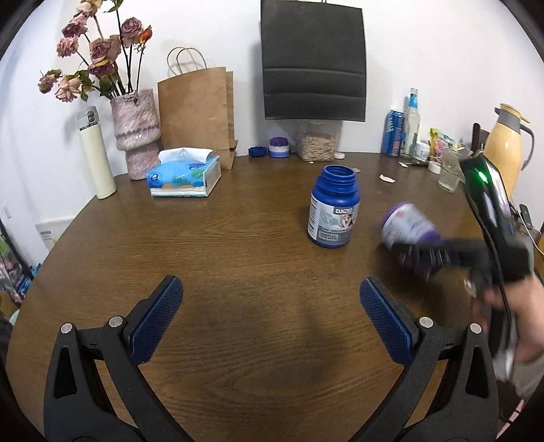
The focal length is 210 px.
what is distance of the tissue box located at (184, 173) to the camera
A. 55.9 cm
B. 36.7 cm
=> B.
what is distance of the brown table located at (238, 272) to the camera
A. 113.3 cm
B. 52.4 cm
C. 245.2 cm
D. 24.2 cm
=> D.
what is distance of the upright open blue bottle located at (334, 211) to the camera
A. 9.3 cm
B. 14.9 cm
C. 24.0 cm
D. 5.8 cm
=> C.
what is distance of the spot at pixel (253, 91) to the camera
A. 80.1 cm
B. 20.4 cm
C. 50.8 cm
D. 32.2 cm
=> C.
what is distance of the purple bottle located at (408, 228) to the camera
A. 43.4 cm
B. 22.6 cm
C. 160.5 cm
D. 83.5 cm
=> B.
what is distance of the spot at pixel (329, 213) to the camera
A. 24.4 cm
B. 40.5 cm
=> A.
